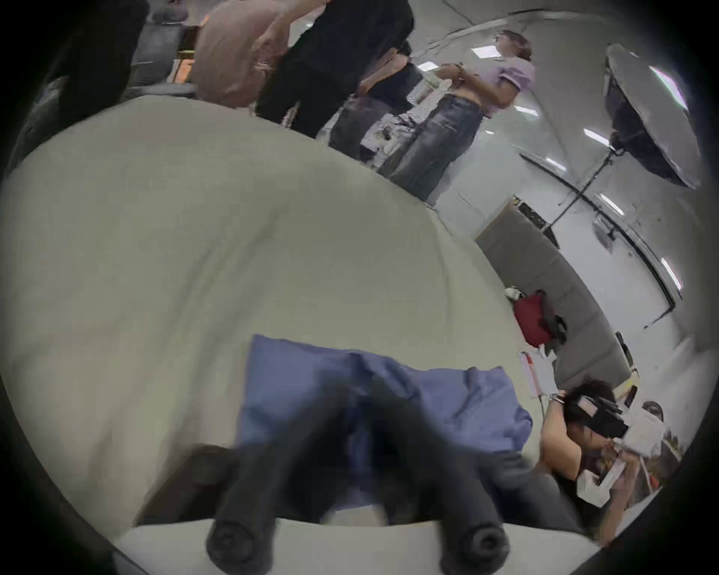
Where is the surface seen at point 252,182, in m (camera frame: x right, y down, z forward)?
(-0.186, -0.184, 0.309)

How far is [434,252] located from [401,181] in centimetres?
55.3

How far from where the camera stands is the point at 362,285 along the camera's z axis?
0.30 m

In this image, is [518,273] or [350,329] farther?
[518,273]

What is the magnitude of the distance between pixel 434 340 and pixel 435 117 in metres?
1.00

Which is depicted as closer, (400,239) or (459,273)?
(400,239)

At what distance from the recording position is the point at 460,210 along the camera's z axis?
3.02 m

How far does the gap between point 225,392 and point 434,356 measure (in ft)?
0.88

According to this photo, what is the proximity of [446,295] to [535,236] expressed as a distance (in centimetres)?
86.3

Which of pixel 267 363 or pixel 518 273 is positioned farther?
pixel 518 273

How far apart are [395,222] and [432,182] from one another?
1.938 feet

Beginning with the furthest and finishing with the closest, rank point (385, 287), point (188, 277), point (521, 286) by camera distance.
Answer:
point (521, 286) > point (385, 287) > point (188, 277)

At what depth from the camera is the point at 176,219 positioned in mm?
182

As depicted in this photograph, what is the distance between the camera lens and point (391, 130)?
296.0 centimetres

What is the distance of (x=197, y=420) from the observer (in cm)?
10.1

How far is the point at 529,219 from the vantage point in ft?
10.45

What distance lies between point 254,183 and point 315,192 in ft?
0.45

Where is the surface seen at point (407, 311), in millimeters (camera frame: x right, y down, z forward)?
(74, 36, 324)

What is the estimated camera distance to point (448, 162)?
0.86 meters

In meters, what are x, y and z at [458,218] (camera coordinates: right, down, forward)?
(1.592, -1.130, 3.119)

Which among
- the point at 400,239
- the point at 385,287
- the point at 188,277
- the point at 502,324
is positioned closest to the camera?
the point at 188,277

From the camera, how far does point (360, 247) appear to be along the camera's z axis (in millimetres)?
361

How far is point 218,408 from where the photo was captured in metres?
0.12
